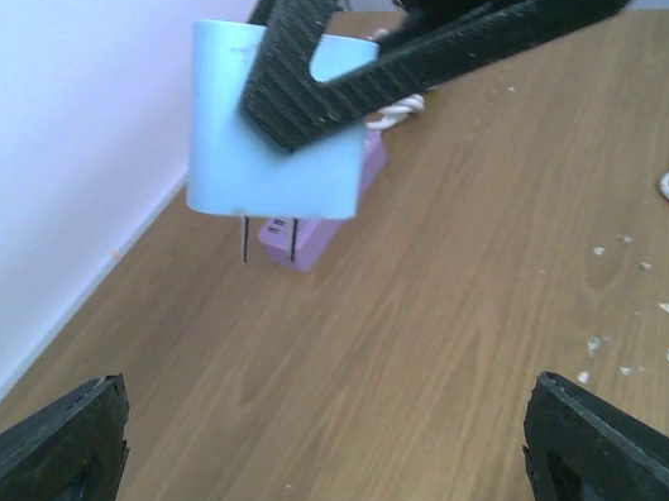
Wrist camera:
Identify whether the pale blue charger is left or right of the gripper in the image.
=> left
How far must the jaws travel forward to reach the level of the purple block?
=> 33.3 centimeters
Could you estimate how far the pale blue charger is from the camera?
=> 11.2 centimeters
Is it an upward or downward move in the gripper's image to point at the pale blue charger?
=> up
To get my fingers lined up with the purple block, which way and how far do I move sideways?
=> left: 0.3 centimeters
